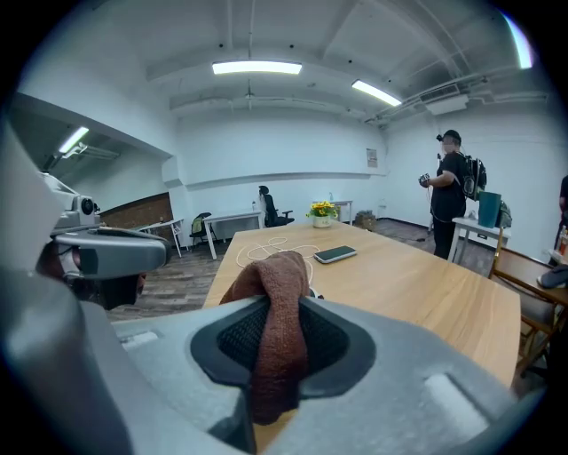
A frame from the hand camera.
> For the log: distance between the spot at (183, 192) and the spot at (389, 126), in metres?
It's about 5.918m.
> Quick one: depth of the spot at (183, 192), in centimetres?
Depth: 246.5cm.
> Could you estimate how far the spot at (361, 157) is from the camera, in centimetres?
Roughly 320.0cm from the viewpoint.
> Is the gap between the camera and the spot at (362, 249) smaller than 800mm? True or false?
true
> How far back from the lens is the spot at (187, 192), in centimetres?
Its depth is about 254.3cm.
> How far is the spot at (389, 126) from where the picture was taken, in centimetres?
I'd estimate 290.8cm.
